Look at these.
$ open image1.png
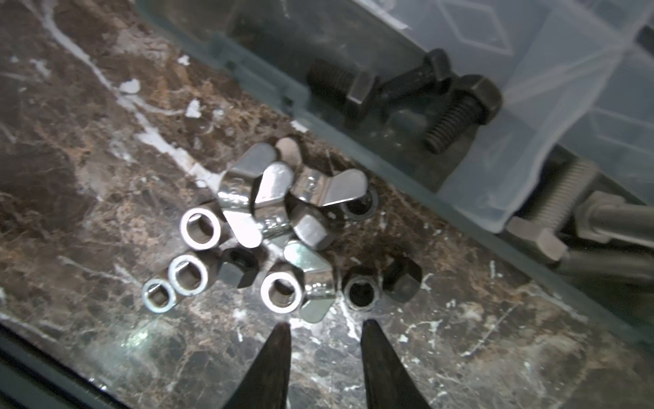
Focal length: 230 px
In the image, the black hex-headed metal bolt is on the right.
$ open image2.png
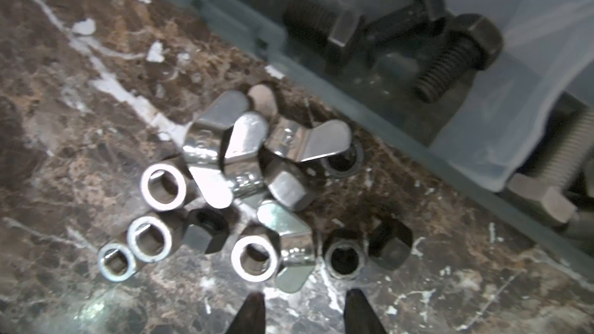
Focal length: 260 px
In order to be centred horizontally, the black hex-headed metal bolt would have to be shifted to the left.
